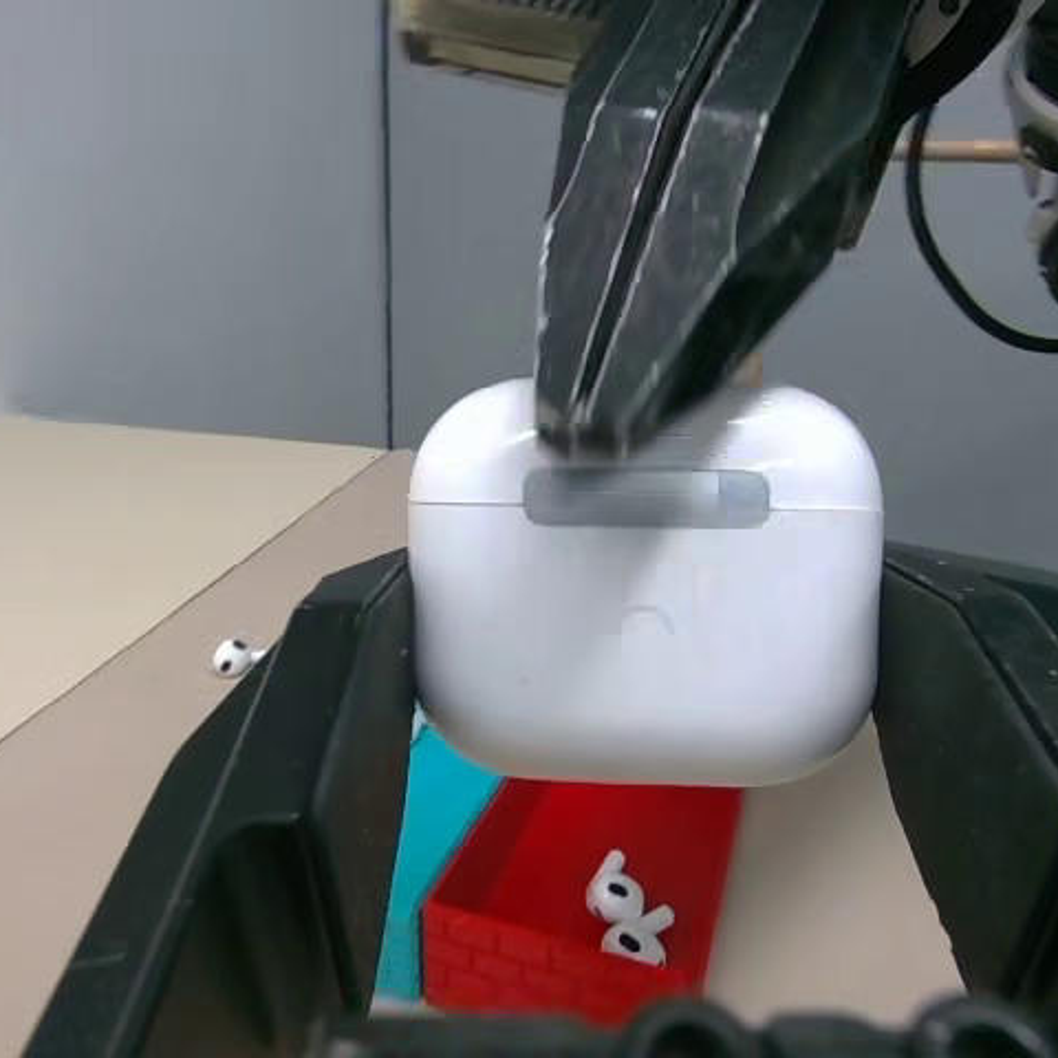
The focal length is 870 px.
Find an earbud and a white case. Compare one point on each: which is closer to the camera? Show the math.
Earbud: pixel (611, 893), depth ≈ 26.8 cm
White case: pixel (655, 616), depth ≈ 8.8 cm
Depths: 8.8 < 26.8
Answer: white case
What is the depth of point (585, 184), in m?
0.076
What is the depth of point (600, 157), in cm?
7.6
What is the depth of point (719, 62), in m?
0.078
